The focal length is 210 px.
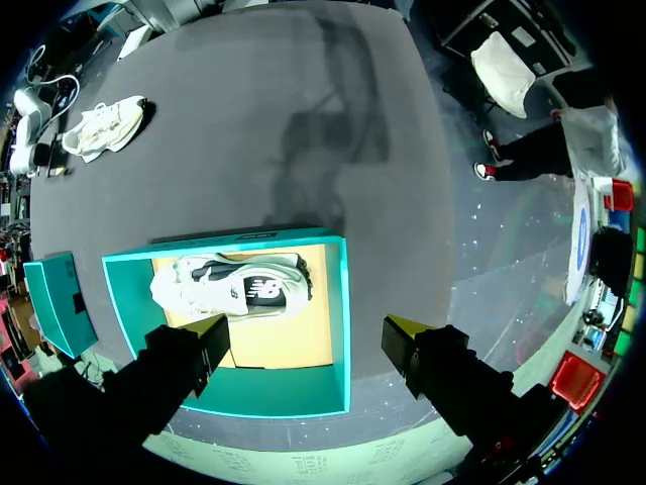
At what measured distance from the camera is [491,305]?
1.301m

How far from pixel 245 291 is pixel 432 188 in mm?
400

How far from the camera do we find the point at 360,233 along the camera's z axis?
14.83 inches

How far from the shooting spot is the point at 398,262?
39.0cm

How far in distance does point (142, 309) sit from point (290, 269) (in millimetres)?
308

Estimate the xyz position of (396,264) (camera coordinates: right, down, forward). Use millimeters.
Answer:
(156, 43, 390)

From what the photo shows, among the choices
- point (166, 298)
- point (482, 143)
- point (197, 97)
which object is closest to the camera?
point (166, 298)

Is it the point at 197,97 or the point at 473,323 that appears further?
the point at 473,323

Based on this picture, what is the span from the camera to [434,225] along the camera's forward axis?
0.388 metres

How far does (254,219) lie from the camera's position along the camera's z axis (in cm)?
35.9

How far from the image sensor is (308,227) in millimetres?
367

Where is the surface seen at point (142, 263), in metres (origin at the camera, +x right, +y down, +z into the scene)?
(-0.339, 0.042, 0.318)

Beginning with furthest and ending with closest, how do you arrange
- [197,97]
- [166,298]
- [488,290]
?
[488,290]
[197,97]
[166,298]

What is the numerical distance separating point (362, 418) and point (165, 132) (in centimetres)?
205.9

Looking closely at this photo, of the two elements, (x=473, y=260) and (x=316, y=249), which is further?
(x=473, y=260)

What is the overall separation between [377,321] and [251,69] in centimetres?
58.0

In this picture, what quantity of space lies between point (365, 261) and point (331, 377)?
0.796ft

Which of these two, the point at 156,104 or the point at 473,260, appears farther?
the point at 473,260

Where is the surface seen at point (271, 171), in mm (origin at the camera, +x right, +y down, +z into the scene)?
(-76, -121, 350)

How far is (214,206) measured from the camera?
34.9 centimetres

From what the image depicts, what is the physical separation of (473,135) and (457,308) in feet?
4.215

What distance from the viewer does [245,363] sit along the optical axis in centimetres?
38.8

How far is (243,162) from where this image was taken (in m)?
0.344
